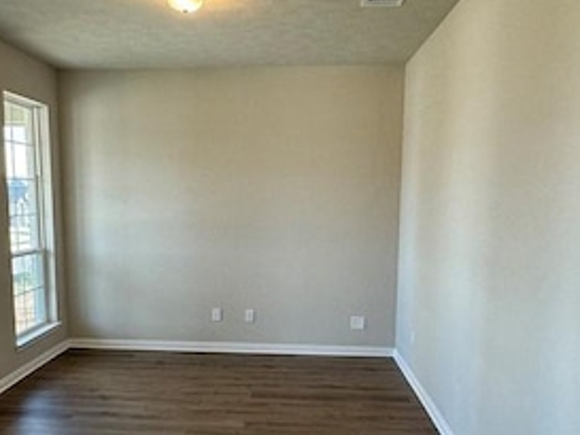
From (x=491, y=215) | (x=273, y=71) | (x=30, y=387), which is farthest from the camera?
(x=273, y=71)

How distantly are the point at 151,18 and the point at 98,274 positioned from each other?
2.53 meters

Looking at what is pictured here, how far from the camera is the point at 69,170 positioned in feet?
16.1

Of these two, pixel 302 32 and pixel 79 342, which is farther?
pixel 79 342

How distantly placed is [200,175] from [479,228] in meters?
2.80

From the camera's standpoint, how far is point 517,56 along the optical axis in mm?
2382

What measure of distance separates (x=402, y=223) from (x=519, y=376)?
103 inches

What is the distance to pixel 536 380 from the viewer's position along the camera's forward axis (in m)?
2.03

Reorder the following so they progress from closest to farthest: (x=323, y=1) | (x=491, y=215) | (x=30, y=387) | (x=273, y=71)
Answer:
(x=491, y=215)
(x=323, y=1)
(x=30, y=387)
(x=273, y=71)

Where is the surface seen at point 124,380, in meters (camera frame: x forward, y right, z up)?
(4.01, -1.34, -1.33)

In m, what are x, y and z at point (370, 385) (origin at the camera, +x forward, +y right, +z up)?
(4.11, 0.61, -1.35)

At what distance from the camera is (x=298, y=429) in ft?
10.6

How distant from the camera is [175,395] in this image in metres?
3.73

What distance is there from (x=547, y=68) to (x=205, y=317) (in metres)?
3.64

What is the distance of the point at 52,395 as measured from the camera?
3.65 meters

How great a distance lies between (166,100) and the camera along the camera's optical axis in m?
4.84

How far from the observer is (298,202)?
4.87 meters

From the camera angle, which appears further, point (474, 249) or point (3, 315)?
point (3, 315)

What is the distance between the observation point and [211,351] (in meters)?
4.87

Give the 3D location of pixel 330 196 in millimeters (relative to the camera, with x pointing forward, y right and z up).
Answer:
(4859, 330, 151)

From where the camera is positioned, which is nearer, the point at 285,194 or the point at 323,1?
the point at 323,1

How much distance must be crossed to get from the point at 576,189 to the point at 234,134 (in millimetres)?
3400

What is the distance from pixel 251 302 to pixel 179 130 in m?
1.72
